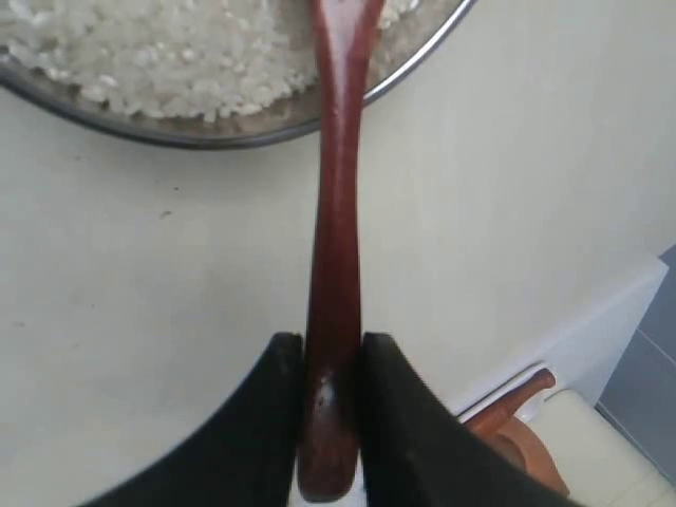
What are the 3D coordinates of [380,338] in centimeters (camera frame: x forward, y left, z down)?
(11.3, -1.0, 2.3)

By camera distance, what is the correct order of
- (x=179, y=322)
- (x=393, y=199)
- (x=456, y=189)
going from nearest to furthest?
(x=179, y=322) < (x=393, y=199) < (x=456, y=189)

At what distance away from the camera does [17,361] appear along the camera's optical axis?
8.74 inches

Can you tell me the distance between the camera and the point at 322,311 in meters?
0.10

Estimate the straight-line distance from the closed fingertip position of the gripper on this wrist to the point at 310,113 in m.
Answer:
0.07

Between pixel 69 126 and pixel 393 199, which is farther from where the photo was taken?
pixel 393 199

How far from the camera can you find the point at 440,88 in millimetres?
247

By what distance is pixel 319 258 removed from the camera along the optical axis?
106 mm

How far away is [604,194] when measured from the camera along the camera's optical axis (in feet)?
1.39

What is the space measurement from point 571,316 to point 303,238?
0.43 m

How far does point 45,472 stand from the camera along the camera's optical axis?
28.1 centimetres

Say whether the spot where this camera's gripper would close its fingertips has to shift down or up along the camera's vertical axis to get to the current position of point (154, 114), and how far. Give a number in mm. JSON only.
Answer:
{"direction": "up", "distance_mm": 58}

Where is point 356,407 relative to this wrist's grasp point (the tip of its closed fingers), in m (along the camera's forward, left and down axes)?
(-0.010, -0.005, 0.005)

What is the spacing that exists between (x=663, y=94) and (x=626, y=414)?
1.79 meters

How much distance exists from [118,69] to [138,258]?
128 millimetres

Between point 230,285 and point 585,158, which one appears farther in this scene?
point 585,158

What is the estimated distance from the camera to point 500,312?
1.542ft

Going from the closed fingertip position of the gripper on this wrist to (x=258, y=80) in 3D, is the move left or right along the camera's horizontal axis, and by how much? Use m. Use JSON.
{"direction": "left", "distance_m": 0.019}

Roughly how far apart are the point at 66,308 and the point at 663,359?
162.9cm

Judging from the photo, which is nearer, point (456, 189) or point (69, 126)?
point (69, 126)

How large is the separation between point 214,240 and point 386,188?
9.4 cm

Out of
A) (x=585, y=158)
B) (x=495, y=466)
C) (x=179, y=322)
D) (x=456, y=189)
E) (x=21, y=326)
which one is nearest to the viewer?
(x=495, y=466)

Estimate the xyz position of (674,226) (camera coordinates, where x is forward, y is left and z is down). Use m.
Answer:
(0.574, -0.369, -0.006)

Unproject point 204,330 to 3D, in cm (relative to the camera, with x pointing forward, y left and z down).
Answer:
(27.2, 6.9, 5.1)

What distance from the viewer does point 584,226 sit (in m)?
0.45

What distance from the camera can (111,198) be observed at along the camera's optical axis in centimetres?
19.4

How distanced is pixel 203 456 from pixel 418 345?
0.37 meters
